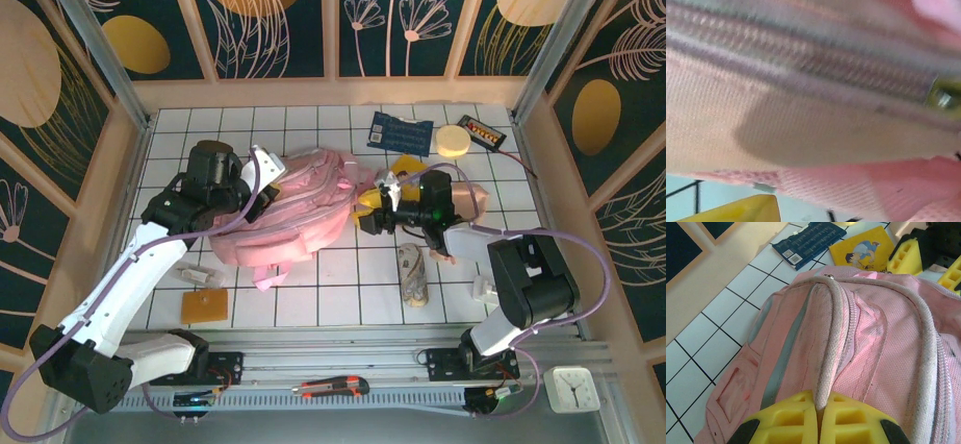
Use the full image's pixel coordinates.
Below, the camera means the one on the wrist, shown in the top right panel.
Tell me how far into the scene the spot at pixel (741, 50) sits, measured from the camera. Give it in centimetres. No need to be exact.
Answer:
8 centimetres
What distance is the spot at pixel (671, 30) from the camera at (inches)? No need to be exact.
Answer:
3 inches
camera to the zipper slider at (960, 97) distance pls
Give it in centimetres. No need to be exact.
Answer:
8 centimetres
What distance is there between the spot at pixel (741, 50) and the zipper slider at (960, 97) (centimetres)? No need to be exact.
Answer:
5 centimetres
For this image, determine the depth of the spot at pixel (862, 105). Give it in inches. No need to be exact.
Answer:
3 inches
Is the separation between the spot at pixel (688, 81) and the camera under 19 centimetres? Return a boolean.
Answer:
true
